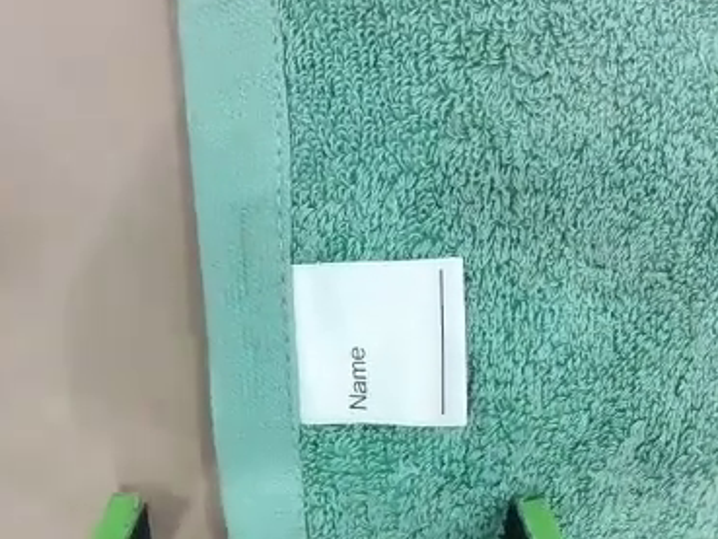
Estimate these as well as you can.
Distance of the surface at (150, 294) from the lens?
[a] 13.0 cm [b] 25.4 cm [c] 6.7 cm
a

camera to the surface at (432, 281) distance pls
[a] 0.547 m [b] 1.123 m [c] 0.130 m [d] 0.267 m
c

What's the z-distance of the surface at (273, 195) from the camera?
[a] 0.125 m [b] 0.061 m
a

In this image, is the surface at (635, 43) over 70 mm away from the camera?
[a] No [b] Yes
b

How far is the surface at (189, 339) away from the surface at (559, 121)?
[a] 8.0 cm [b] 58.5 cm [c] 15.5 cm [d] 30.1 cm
a

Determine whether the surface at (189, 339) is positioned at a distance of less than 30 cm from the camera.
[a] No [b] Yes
b

